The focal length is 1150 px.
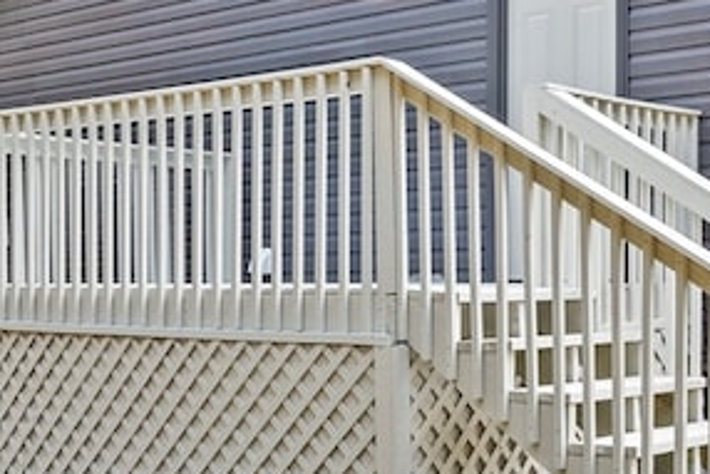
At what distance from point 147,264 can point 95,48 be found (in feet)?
15.9

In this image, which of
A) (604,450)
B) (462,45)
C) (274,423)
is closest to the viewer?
(604,450)

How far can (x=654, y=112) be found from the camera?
570cm

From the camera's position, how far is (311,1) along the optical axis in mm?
7836

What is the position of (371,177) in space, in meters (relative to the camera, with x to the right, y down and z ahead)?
(0.06, -0.22, 4.16)

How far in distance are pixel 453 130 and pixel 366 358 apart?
0.87 metres

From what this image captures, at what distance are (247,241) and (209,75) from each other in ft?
4.37

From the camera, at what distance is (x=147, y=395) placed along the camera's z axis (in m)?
4.81

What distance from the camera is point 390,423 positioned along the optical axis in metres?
3.99

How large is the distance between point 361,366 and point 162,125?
5.08 feet

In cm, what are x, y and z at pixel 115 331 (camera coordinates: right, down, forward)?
(-102, 40, 493)

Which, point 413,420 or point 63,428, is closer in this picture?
point 413,420

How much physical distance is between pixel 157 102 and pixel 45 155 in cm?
77

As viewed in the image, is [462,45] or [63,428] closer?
[63,428]

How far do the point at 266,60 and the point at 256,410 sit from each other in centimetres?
414

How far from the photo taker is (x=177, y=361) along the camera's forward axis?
472 cm

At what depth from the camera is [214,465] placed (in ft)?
14.9

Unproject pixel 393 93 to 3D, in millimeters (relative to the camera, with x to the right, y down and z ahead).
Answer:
(139, -517, 4130)

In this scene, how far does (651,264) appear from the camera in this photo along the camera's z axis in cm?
354

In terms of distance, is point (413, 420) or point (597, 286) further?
point (597, 286)

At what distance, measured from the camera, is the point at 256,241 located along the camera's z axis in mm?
4189

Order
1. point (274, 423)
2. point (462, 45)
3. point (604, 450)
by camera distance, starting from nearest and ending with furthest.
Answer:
point (604, 450) < point (274, 423) < point (462, 45)

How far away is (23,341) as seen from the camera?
5.32 metres
